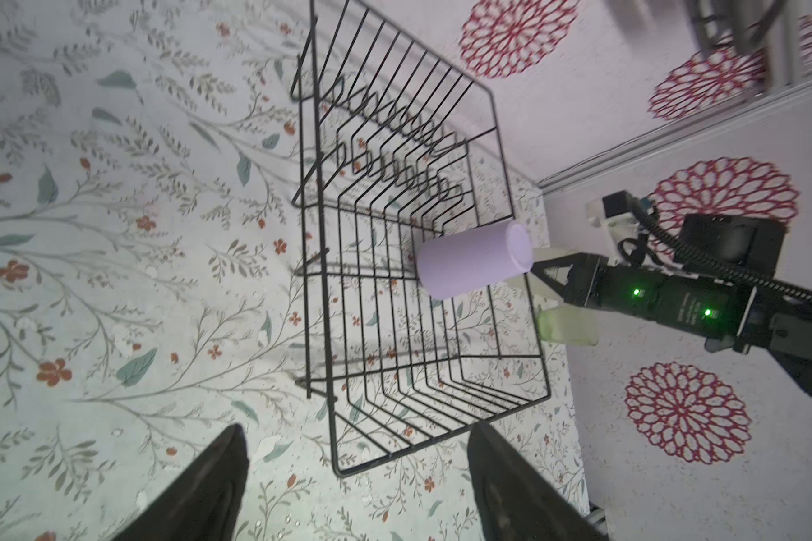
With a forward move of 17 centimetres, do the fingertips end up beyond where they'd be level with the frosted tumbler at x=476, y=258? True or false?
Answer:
false
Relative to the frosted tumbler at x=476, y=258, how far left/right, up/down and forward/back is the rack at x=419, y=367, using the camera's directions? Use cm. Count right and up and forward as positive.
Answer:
(-5.8, -14.6, +6.4)
